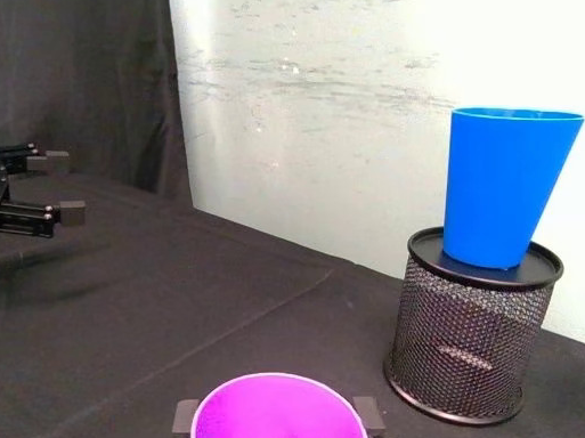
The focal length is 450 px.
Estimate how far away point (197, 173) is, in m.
1.092
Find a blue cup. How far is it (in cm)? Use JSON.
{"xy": [508, 157], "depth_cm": 22.3}
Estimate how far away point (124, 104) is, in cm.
86.4
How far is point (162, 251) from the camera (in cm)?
51.4
